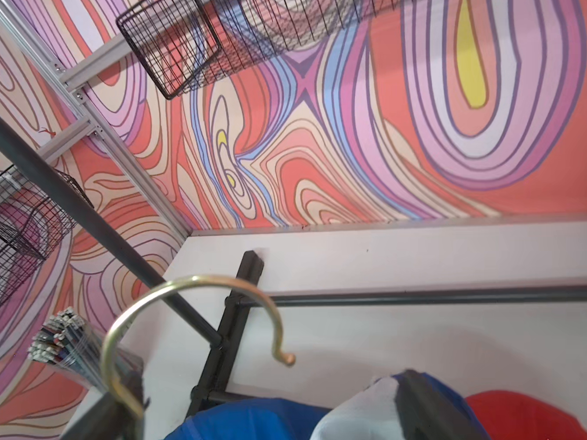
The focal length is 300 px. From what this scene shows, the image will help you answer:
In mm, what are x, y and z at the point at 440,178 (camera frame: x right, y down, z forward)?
(248, -66, 527)

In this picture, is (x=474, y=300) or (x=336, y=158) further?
(x=336, y=158)

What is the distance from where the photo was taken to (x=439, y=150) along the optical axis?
19.60 inches

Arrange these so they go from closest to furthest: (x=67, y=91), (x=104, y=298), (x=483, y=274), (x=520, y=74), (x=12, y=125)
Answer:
1. (x=520, y=74)
2. (x=483, y=274)
3. (x=12, y=125)
4. (x=67, y=91)
5. (x=104, y=298)

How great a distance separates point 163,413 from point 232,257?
32.2 centimetres

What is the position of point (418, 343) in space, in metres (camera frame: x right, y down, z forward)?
(0.170, 0.158, 0.423)

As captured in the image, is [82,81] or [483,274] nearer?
[483,274]

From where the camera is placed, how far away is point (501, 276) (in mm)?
445

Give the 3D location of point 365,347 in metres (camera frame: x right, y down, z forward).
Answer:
(0.103, 0.175, 0.447)

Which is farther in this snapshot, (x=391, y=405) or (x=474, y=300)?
(x=474, y=300)

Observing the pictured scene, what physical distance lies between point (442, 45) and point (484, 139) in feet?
0.484

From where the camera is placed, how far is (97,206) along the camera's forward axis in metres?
0.688

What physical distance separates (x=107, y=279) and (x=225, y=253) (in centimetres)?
29.9

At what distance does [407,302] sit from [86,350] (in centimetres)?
53.4

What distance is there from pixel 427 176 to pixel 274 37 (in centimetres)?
33.5

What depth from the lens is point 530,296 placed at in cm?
38.8

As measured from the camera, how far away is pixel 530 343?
378 mm

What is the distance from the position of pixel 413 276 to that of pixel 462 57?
0.981ft

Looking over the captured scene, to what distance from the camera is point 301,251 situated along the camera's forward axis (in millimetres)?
635

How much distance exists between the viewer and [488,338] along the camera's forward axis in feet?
1.301

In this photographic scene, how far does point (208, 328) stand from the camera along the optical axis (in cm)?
48.1

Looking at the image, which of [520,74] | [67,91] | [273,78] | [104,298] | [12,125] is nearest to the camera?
[520,74]

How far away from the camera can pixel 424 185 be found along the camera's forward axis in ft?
1.791
